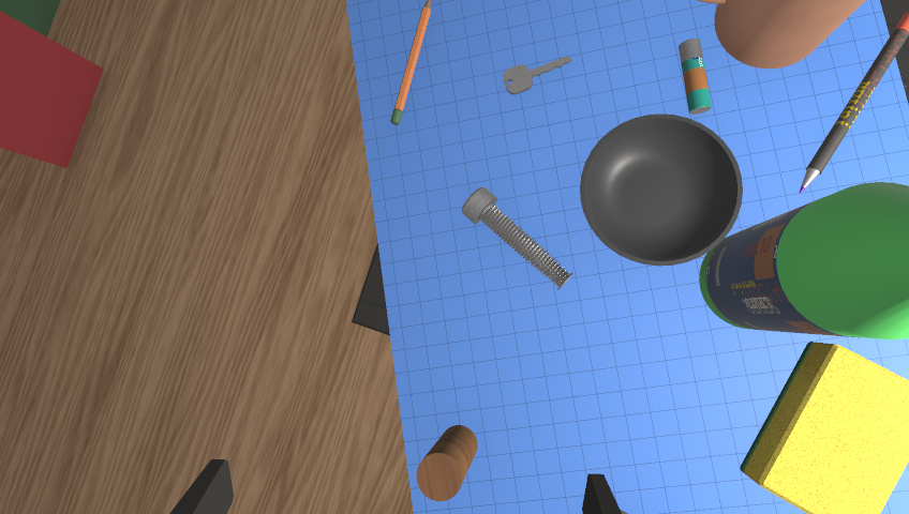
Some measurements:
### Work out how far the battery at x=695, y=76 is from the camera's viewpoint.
around 362 mm

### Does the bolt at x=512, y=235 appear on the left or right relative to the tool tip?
right

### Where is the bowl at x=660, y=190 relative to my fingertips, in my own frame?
right: 152 mm, then up: 7 mm, then forward: 258 mm

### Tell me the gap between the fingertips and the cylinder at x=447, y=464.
around 176 mm

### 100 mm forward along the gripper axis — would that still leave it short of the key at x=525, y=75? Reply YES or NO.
YES

